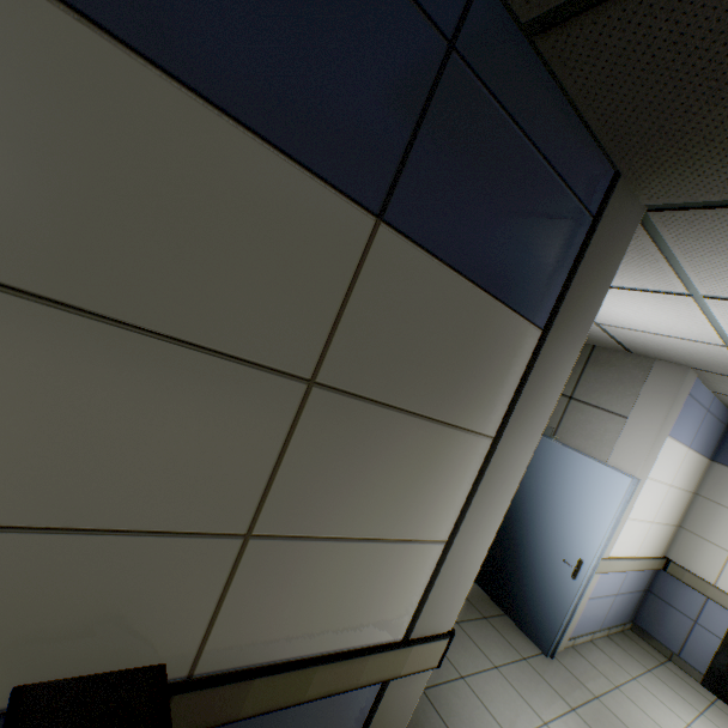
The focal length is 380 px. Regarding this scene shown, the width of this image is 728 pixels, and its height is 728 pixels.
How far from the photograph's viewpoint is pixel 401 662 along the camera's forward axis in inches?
65.2

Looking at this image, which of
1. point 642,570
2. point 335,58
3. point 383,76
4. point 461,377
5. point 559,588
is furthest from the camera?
point 642,570

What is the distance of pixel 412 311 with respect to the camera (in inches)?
48.6

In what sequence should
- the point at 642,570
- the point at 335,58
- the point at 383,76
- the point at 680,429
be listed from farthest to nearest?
1. the point at 642,570
2. the point at 680,429
3. the point at 383,76
4. the point at 335,58

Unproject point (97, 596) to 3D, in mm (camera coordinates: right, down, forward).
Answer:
(-672, 588, 955)

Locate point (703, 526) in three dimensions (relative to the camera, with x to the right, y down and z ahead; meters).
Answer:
(4.51, 2.16, 5.14)

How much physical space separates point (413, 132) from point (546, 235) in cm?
71

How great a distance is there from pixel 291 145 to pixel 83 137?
41 centimetres

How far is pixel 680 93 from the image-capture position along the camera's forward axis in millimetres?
1133

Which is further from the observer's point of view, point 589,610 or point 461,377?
point 589,610

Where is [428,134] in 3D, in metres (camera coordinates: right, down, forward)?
(0.18, -0.65, 1.09)

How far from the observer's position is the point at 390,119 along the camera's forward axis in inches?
40.1

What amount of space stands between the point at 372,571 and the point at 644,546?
5.01 metres

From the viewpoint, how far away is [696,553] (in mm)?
5119

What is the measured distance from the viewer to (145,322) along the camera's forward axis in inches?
33.4

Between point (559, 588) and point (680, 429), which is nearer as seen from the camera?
point (559, 588)

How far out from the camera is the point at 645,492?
14.1 ft

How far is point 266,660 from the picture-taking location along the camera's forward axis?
1315 millimetres

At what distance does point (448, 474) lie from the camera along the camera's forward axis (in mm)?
1559

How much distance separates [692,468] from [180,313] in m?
6.33

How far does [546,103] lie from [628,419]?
388cm

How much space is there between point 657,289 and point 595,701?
3.85m
